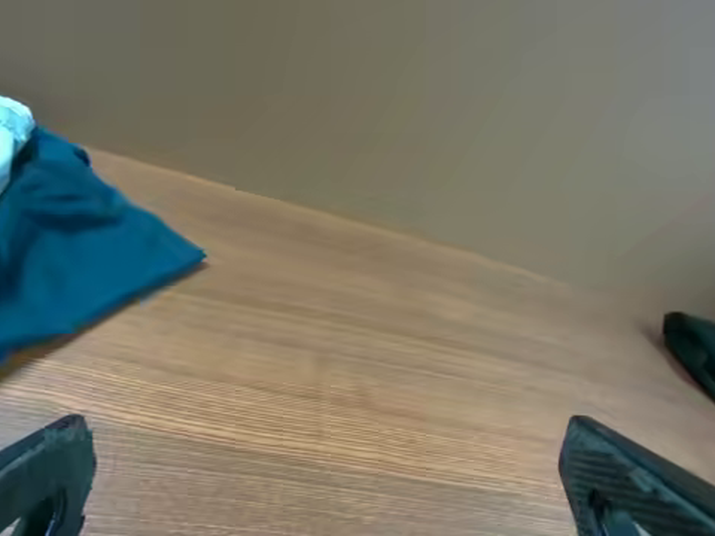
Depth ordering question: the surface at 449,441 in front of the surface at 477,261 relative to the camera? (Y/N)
Y
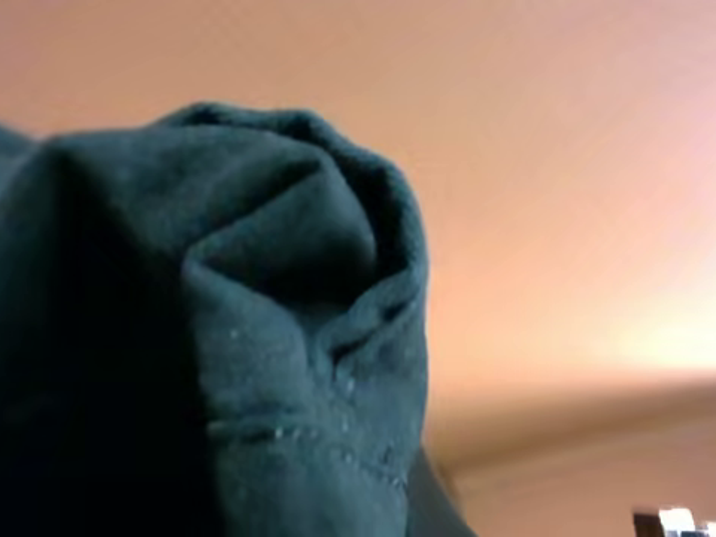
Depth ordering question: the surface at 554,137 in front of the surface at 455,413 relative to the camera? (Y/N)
Y
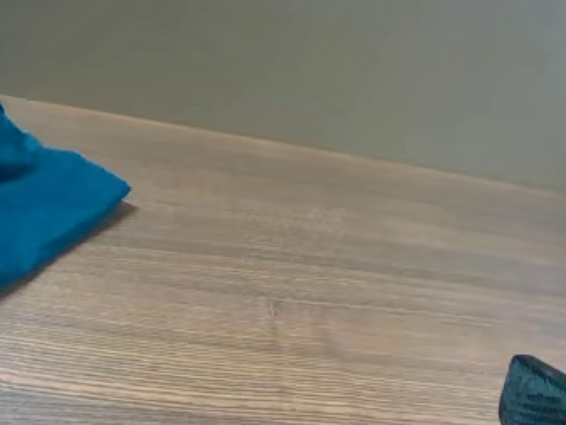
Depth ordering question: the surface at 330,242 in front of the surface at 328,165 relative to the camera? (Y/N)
Y
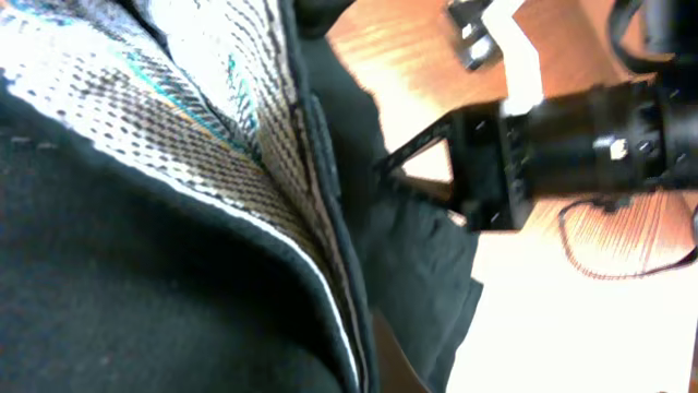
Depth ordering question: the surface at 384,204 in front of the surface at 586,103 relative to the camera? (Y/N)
N
